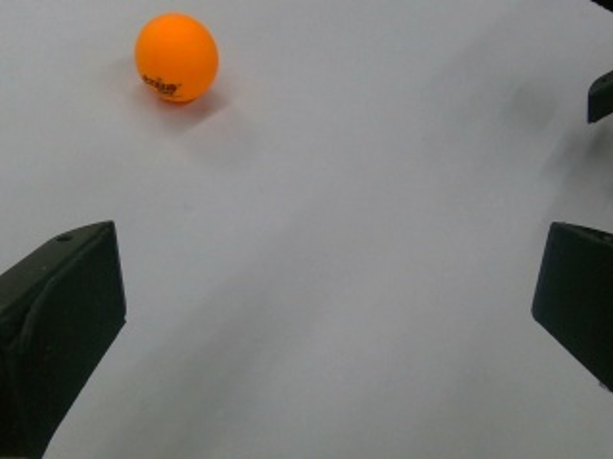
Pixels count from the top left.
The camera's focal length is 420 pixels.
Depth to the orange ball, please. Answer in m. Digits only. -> 0.188
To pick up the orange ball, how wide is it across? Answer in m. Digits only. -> 0.039
